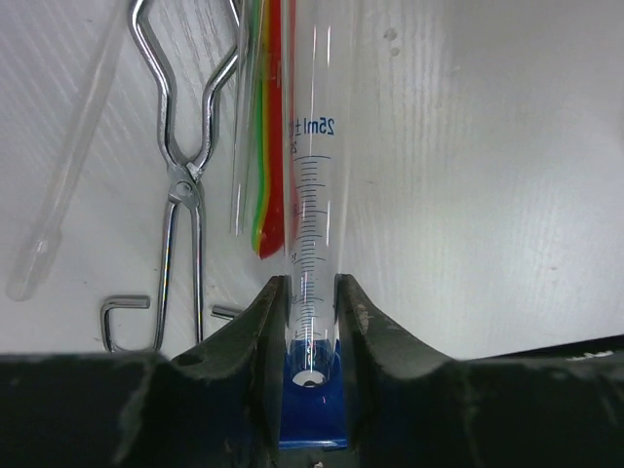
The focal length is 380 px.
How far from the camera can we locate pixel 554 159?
0.494 feet

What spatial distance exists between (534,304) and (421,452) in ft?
0.613

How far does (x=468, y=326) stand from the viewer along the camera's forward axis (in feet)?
0.695

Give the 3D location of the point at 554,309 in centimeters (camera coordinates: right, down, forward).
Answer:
(13.1, 4.2, 20.8)

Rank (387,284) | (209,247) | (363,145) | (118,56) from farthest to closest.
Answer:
(387,284), (209,247), (363,145), (118,56)

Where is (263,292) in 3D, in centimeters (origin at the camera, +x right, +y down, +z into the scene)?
(-1.7, 1.9, 12.1)

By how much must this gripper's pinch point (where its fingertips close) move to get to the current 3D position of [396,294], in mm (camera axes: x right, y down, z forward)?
(42, 12, 43)

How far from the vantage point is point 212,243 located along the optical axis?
164 millimetres

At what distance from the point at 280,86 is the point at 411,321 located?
0.141m

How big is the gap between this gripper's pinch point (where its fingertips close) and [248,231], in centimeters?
3.6

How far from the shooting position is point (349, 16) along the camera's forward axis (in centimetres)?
11.5

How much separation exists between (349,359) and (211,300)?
0.323 feet

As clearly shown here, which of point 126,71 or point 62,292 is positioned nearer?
point 126,71

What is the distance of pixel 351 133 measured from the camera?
138 mm

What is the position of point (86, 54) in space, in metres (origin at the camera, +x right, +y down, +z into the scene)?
(-0.072, -0.056, 0.117)

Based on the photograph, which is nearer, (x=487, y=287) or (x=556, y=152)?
(x=556, y=152)

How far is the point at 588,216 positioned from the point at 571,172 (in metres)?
0.029

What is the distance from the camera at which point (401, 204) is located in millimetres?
159

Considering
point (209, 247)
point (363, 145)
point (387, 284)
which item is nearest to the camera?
point (363, 145)

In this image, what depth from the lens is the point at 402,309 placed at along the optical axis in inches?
7.84

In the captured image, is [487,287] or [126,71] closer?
[126,71]

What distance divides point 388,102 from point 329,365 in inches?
3.82

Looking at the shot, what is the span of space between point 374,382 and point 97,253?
0.146 metres

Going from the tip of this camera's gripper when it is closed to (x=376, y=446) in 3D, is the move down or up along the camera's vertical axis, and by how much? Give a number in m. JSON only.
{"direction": "down", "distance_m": 0.019}

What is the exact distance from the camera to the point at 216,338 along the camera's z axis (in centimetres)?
8.7

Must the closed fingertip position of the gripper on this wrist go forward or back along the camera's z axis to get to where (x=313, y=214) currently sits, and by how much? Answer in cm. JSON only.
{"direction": "back", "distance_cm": 2.6}

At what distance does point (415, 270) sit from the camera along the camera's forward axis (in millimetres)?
183
